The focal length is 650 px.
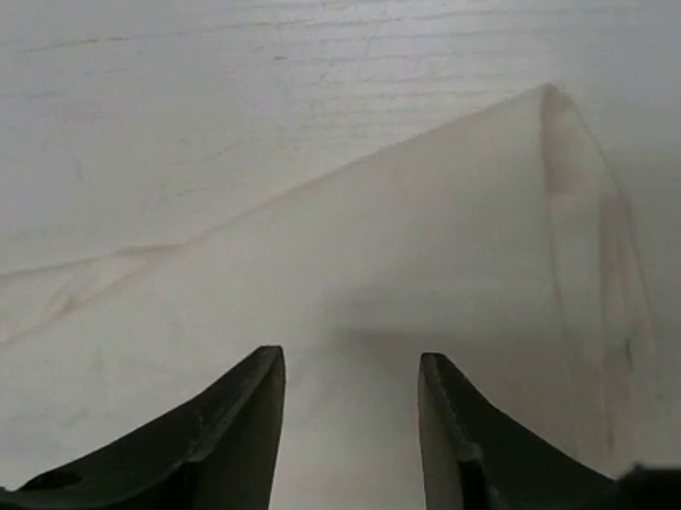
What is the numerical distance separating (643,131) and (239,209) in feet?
0.390

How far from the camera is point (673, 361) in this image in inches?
6.98

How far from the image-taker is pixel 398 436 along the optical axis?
209 mm

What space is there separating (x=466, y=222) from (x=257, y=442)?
0.313ft

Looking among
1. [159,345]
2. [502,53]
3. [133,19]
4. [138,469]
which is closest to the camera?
[138,469]

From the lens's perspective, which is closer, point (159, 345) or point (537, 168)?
point (537, 168)

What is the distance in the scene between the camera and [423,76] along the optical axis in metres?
0.180

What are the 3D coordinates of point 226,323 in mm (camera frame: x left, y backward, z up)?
(38, -219, -23)

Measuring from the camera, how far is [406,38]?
17.9 cm

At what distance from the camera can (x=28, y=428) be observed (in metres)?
0.258

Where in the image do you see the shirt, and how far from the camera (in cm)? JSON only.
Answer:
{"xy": [393, 239], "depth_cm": 19.4}

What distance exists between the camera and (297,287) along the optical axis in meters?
0.207

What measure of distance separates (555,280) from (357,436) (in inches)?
3.30

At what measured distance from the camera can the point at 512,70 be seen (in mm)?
173

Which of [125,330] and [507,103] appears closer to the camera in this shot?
[507,103]

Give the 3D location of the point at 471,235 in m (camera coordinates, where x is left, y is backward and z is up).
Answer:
(-0.038, -0.186, 0.005)

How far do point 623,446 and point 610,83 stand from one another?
0.105 meters

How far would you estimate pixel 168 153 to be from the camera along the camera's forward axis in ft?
0.688
